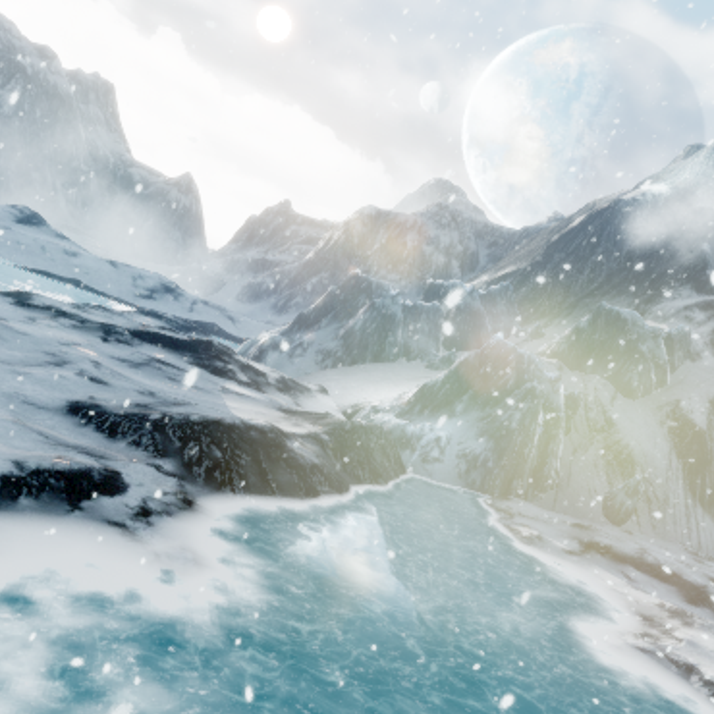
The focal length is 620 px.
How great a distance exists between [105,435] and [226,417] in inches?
108

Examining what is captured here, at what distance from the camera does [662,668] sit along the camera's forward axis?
36.4ft

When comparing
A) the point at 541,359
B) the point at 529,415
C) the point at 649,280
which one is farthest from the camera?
the point at 649,280

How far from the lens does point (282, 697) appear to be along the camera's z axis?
729 centimetres

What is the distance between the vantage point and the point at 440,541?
15.7 meters

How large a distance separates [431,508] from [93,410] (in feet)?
32.0

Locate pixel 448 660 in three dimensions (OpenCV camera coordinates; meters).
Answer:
(1.42, 4.36, 9.39)

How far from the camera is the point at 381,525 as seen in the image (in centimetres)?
1509

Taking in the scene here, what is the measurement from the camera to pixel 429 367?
36736 mm

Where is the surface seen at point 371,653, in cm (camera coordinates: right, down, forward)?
(29, 395, 888)

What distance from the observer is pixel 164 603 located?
816cm

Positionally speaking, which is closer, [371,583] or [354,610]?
[354,610]

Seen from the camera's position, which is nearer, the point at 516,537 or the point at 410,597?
the point at 410,597

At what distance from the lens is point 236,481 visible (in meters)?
13.0

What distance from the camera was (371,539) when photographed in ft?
45.6

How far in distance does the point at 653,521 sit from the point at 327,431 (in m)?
14.1

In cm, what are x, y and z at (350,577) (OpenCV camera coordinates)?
(-1, 376, 1128)

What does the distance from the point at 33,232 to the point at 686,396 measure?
53.2m

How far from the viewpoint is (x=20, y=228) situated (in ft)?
183

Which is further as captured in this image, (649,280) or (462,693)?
(649,280)

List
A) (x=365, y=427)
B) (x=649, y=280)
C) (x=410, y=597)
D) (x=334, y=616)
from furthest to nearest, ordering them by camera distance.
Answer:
(x=649, y=280)
(x=365, y=427)
(x=410, y=597)
(x=334, y=616)

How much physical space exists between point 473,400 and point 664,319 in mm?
18832

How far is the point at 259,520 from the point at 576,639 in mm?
6233
